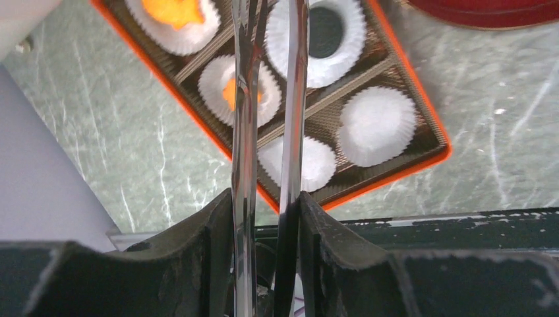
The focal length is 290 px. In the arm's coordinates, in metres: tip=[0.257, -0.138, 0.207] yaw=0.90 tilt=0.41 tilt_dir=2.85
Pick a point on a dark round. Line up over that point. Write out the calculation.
Dark round: pixel (325, 19)
Where the gripper would land: (302, 91)
Gap right in the image ≈ 0.019 m
Gap up in the image ≈ 0.075 m
Image right, in the arm's axes = (cos(yaw), sin(yaw)) = (cos(0.90), sin(0.90)) = (0.622, 0.783)
Image up, in the arm's axes = (-sin(yaw), cos(yaw)) = (-0.783, 0.622)
Move = gap right · image right + gap up · image up = 0.019 · (0.622, 0.783) + 0.075 · (-0.783, 0.622) = (-0.047, 0.062) m
New position = tip + move = (0.257, -0.138) + (-0.047, 0.062) = (0.210, -0.076) m
Length of the move = √((-0.047)² + 0.062²) = 0.078 m
Already lined up (within 0.02 m)? 0.078 ≥ 0.02, so no
